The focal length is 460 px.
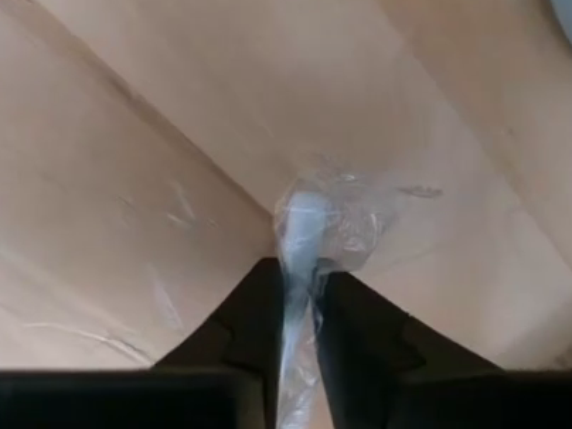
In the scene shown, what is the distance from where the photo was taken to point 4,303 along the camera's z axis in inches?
4.00

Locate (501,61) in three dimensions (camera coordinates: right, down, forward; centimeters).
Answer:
(4.7, -3.4, 10.3)

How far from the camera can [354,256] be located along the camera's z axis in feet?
0.378

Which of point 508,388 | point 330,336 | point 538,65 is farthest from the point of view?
point 538,65

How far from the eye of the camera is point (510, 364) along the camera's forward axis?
0.144 meters

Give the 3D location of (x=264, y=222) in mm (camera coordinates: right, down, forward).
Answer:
(-5, 2, 107)

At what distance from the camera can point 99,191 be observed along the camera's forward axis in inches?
3.76

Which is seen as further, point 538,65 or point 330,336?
point 538,65

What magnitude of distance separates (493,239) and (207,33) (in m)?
0.088

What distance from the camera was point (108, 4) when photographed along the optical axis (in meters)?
0.081

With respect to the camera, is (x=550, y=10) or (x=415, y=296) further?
(x=415, y=296)

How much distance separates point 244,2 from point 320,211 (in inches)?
1.89

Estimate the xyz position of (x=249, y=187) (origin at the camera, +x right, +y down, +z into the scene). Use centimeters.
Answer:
(-0.8, -0.6, 10.3)

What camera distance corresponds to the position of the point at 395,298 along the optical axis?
124 mm

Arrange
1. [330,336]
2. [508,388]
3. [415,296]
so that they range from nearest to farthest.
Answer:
[508,388]
[330,336]
[415,296]

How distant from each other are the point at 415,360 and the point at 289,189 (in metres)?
0.052

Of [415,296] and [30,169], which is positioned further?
[415,296]

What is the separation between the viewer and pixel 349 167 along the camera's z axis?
0.106 meters

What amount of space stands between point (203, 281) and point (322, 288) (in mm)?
33

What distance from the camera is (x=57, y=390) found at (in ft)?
0.112

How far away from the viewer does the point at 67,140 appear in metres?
0.090
